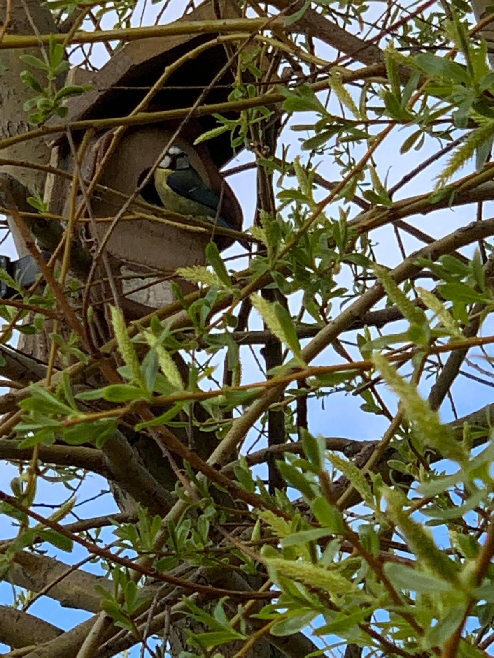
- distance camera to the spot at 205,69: 40.7 inches
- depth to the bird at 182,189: 40.0 inches
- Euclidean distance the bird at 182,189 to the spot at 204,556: 17.9 inches
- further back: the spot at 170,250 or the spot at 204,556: the spot at 170,250
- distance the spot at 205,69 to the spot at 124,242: 6.6 inches
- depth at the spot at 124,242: 39.1 inches
